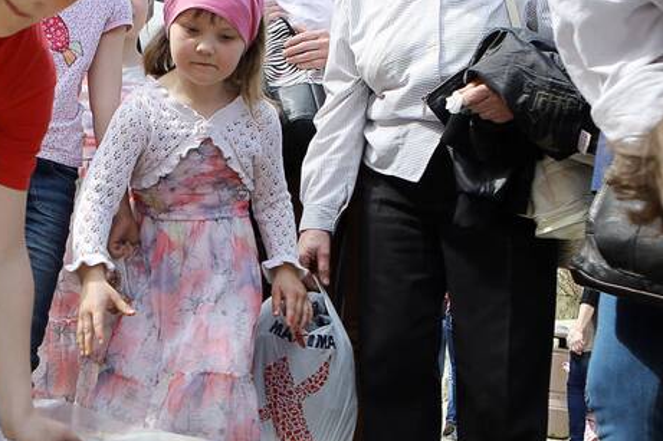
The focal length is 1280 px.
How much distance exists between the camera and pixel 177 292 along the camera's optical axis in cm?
318

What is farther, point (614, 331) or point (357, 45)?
point (357, 45)

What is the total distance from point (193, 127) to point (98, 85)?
523 millimetres

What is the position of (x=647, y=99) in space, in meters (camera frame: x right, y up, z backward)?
(0.48, 0.18, -2.08)

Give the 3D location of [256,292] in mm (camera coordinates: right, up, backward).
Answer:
(-187, -180, -3215)

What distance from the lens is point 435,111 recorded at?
9.84 feet

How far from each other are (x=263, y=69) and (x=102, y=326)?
89 centimetres

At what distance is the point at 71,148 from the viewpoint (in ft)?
11.5

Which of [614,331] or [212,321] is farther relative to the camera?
[212,321]

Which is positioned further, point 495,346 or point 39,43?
point 495,346

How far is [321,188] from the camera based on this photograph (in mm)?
3194

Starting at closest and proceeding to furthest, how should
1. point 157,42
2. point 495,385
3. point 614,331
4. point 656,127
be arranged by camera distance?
point 656,127 < point 614,331 < point 495,385 < point 157,42

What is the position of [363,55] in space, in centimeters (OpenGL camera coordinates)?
(7, 40, -319)

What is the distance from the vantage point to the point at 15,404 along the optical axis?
7.40 ft

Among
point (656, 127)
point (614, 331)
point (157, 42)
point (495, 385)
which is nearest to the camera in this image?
point (656, 127)

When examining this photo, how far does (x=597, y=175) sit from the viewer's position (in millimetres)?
2604

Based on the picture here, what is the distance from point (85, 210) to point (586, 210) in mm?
1178

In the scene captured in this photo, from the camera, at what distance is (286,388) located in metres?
3.31

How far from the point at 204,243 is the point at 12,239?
2.83 ft

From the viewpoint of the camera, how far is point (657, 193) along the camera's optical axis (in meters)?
1.65

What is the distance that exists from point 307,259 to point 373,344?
11.1 inches

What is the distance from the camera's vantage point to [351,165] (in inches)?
126

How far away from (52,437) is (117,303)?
82 centimetres
